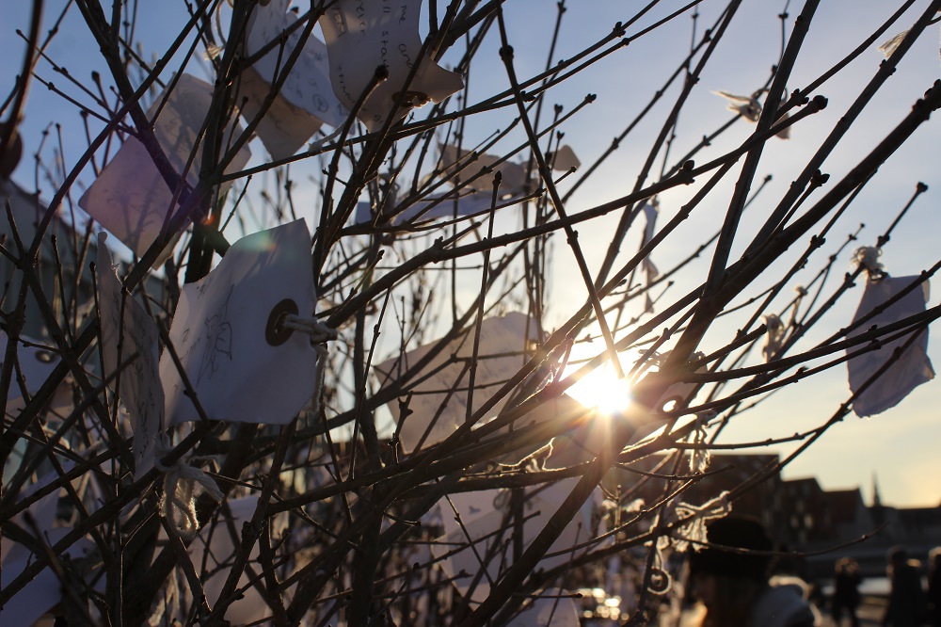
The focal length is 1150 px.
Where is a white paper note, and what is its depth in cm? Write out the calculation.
Position in the image: (143, 363)
Endpoints: (103, 233), (152, 465)
Size in the image = √((152 - 103)² + (465 - 233)²) = 237 px
Actual size ≈ 10.6 cm
Distance from the camera = focal length · actual size / size in the image = 1150 · 10.6 / 237 = 51.4 cm
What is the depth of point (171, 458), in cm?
49.3
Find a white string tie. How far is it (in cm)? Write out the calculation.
Position in the image: (183, 490)
Endpoints: (165, 439), (188, 540)
Size in the image = √((188 - 165)² + (540 - 439)²) = 104 px
Actual size ≈ 4.5 cm
Distance from the camera = focal length · actual size / size in the image = 1150 · 4.5 / 104 = 49.8 cm
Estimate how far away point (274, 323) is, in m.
0.48
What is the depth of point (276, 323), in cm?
48.2
